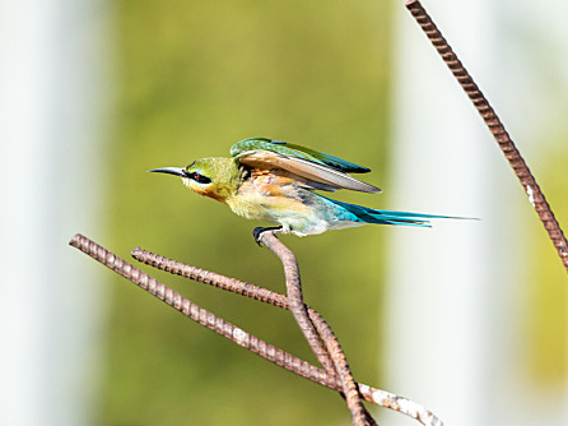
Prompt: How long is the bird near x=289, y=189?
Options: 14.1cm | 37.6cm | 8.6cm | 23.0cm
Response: 23.0cm

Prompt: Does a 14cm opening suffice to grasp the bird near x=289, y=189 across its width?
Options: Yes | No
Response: Yes

